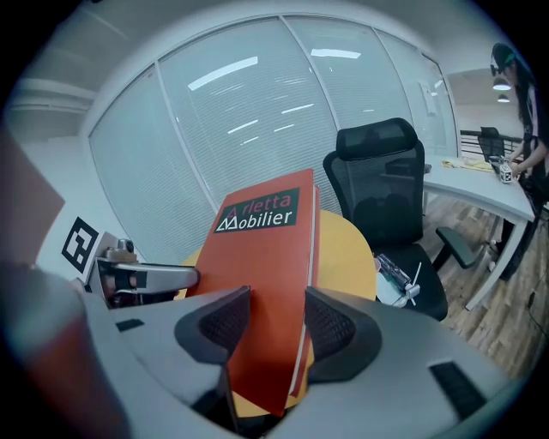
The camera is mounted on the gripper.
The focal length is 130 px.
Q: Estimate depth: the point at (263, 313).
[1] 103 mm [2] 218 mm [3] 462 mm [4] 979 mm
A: 1
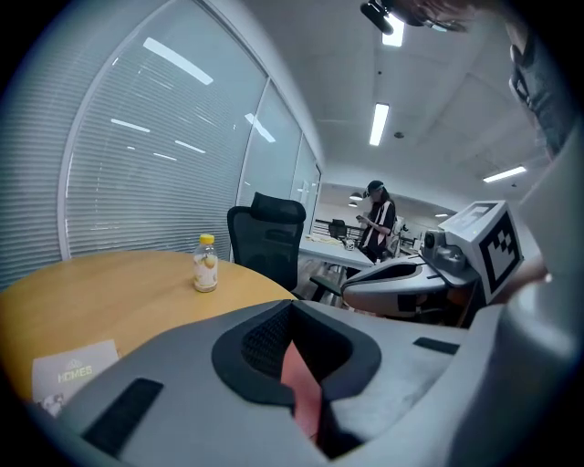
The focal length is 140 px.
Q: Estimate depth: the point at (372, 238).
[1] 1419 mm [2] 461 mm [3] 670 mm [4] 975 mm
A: 1
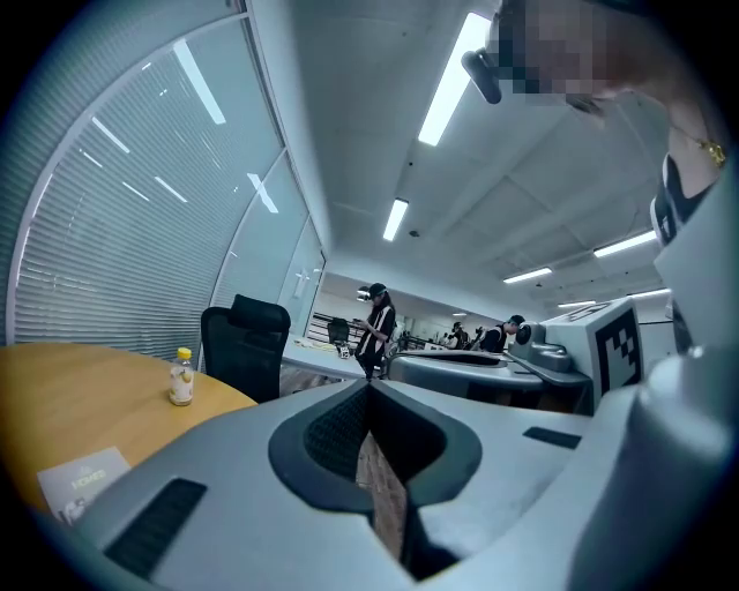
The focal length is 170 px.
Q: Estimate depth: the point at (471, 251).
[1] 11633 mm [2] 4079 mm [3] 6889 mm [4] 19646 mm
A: 2
